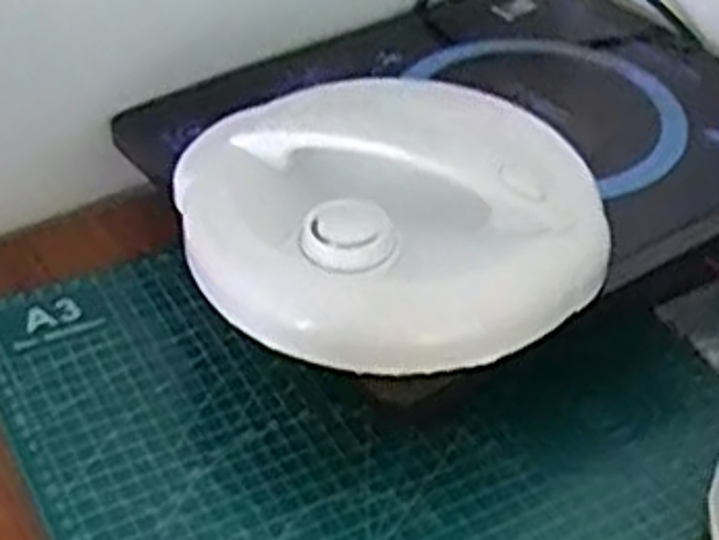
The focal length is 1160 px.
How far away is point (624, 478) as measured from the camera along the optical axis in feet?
1.831

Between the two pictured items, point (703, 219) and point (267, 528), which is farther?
point (703, 219)

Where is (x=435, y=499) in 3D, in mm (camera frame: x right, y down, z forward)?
(35, 106, 541)

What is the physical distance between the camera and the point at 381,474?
0.550 metres

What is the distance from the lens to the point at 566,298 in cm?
52.9

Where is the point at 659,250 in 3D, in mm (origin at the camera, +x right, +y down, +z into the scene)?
(149, -10, 574)

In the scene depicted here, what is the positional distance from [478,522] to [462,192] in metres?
0.152

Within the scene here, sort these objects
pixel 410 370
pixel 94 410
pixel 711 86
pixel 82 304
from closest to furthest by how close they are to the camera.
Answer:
pixel 410 370 → pixel 94 410 → pixel 82 304 → pixel 711 86

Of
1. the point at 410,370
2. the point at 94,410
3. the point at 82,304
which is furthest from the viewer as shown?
the point at 82,304

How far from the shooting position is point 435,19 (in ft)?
2.558

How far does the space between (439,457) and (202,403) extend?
0.121 m

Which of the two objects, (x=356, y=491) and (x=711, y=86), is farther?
(x=711, y=86)

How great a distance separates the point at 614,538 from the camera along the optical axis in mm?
528

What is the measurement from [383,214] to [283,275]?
0.175ft

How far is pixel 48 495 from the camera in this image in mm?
531

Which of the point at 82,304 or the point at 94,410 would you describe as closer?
the point at 94,410

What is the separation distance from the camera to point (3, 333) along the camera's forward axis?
604 mm

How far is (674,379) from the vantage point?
61.3cm

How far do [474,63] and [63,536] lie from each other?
39.2 cm

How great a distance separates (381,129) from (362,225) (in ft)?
0.290

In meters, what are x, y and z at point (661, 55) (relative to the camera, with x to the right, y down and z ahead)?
(0.193, -0.137, 0.733)

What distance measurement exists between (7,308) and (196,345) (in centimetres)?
10.5

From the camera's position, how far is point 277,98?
64.0 centimetres
